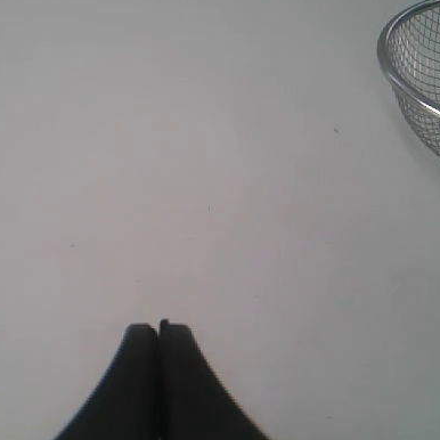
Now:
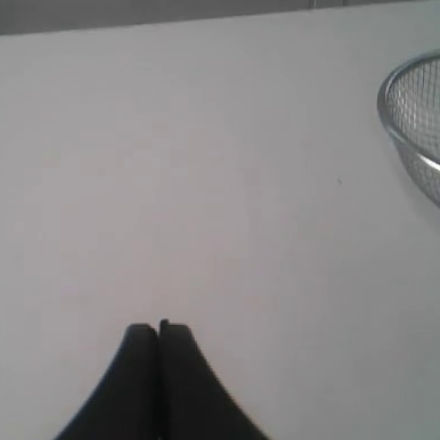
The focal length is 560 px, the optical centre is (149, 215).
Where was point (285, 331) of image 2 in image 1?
[280, 278]
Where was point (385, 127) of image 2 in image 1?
[385, 73]
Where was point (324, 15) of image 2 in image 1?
out of view
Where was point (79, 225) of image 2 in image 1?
[71, 175]
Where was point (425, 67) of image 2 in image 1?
[427, 14]
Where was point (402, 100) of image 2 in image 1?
[403, 48]
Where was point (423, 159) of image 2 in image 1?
[423, 105]
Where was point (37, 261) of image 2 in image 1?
[28, 211]
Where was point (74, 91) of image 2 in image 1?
[65, 40]
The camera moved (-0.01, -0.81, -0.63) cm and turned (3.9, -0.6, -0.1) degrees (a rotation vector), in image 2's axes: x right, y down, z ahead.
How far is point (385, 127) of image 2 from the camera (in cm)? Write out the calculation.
Same point in image 1: (385, 73)
Lens distortion: small
Corrected for the turn = (385, 73) rotated by (-3.9, 0.6, 0.1) degrees = (389, 113)
Parallax in y = 113 - 127 = -14 px
Pixels from centre = 113 - 215 = -102 px
Depth = (focal length * move down - pixels from centre * move ahead) / parallax = (560 * (-0.81) - (-102) * (-0.63)) / (-14) = (-453.6 - 64.26) / (-14) = -517.86 / (-14) = 37.0 cm
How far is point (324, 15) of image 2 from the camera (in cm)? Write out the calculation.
Same point in image 1: out of view, so can't triangulate
Depth by eye: about 66.3 cm
